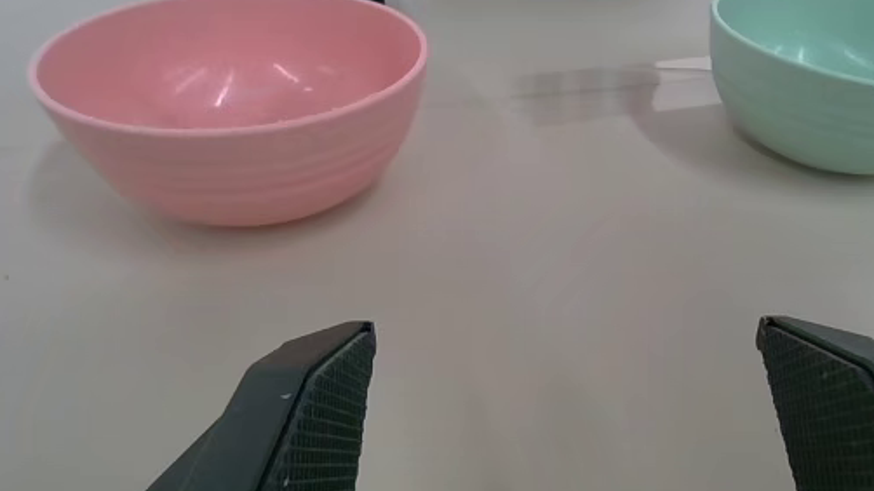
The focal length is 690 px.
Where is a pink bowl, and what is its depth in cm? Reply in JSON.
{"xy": [228, 107], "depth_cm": 32.2}
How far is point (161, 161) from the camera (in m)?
0.220
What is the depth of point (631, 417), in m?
0.197
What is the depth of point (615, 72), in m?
0.397
